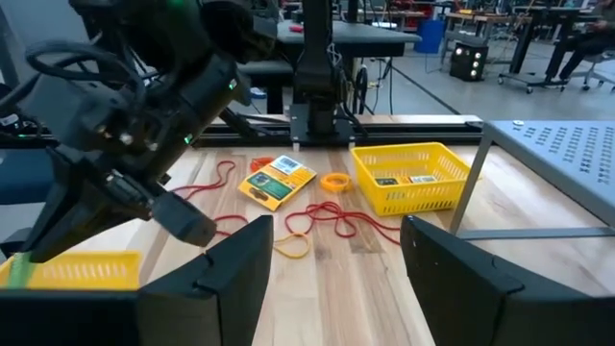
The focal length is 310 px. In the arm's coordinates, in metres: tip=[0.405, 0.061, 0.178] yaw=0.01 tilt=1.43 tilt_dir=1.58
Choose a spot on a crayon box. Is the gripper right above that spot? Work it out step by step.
Crayon box: pixel (277, 180)
Spot straight below the gripper: below the image
Offset right in the image ≈ -0.058 m
Offset up in the image ≈ 0.324 m
Image right, in the arm's axes = (cos(yaw), sin(yaw)) = (cos(0.01), sin(0.01)) = (1.000, 0.010)
Image up, in the arm's axes = (-sin(yaw), cos(yaw)) = (-0.010, 1.000)
Move = offset right × image right + offset up × image up = -0.058 × (1.000, 0.010) + 0.324 × (-0.010, 1.000) = (-0.061, 0.323) m
Target = tip + move = (0.405, 0.061) + (-0.061, 0.323) = (0.344, 0.384) m
Distance to move = √((-0.061)² + 0.323²) = 0.329 m
Lined up (within 0.02 m)? 0.329 ≥ 0.02, so no
